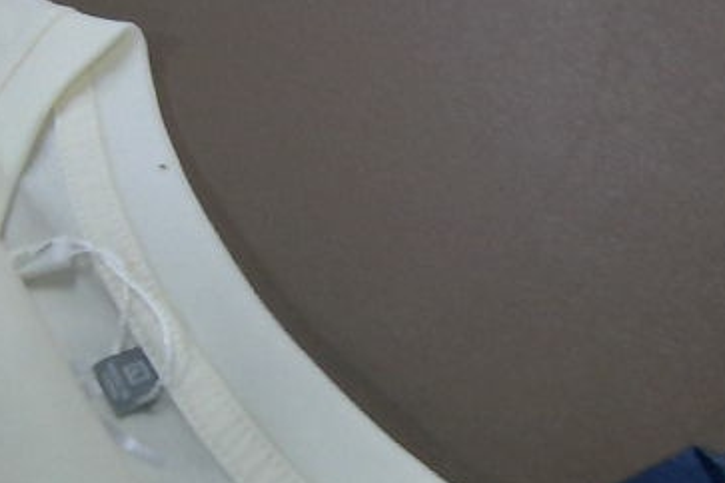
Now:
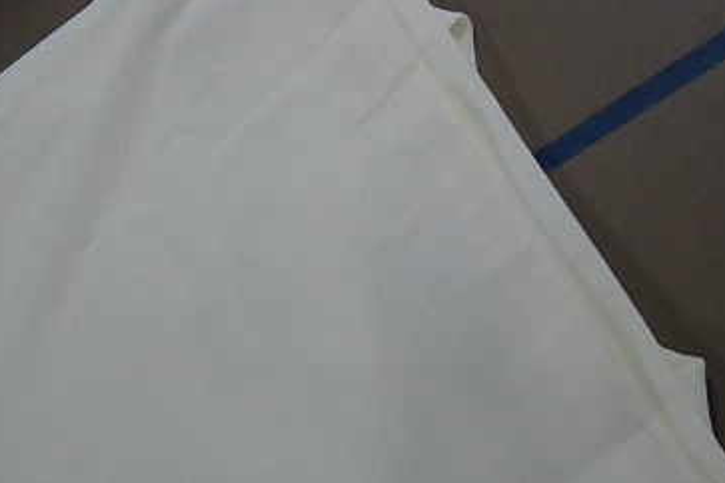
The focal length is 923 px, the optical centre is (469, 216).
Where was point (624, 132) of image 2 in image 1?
out of view
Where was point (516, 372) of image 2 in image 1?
out of view
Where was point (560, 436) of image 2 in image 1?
out of view
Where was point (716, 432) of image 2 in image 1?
out of view
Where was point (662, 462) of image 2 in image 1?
out of view
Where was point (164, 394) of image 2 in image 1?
out of view
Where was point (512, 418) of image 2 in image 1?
out of view
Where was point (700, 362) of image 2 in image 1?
out of view
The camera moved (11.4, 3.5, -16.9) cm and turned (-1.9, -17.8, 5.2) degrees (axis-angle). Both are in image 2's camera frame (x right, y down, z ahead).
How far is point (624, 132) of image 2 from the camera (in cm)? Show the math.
Same point in image 1: out of view, so can't triangulate
Estimated depth ≈ 30.9 cm
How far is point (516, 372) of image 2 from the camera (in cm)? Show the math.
Same point in image 1: out of view, so can't triangulate
Estimated depth ≈ 29.3 cm
